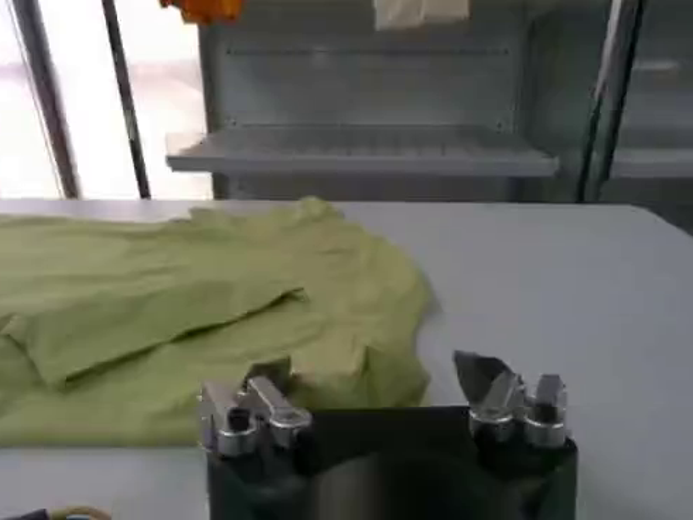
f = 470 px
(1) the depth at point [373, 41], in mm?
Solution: 1299 millimetres.
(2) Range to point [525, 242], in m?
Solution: 0.43 metres.
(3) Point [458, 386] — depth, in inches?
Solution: 10 inches.
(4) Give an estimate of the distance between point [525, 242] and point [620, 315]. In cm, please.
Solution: 14 centimetres.
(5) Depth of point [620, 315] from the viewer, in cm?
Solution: 31 centimetres.
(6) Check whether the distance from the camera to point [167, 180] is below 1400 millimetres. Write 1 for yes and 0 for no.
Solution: 0
